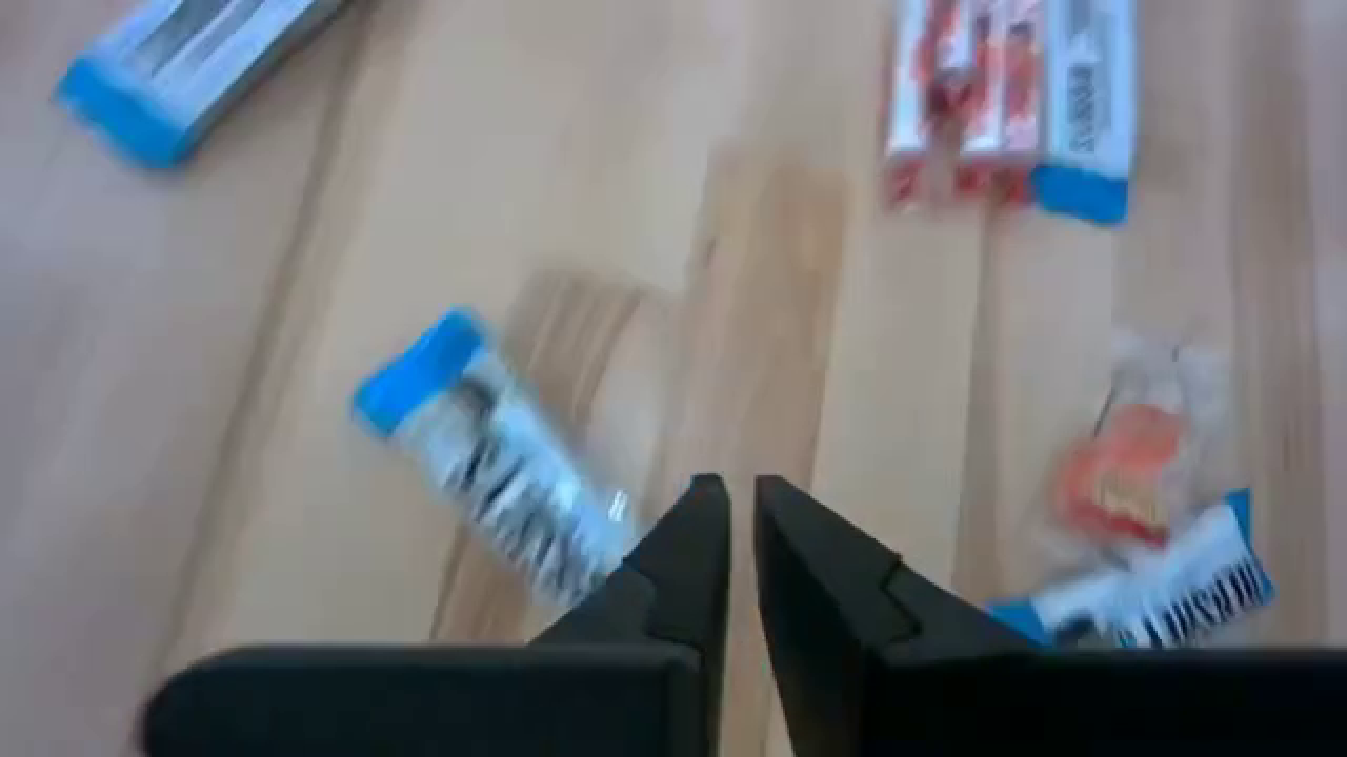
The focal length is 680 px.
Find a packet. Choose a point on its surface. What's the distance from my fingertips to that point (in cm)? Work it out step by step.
Where the fingertips would meet: pixel (742, 503), depth: about 11.0 cm
Packet: pixel (447, 406), depth: about 16.2 cm
Forward = object depth - fingertip depth = 16.2 - 11.0 = 5.2 cm
Right of the fingertips: about -6.5 cm
Down from the fingertips: about -1.4 cm
Total distance = sqrt(forward^2 + right^2 + down^2) = sqrt(5.2^2 + (-6.5)^2 + (-1.4)^2) = 8.4 cm
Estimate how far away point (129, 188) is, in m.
0.17
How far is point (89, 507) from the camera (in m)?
0.15
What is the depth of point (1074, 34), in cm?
21.7
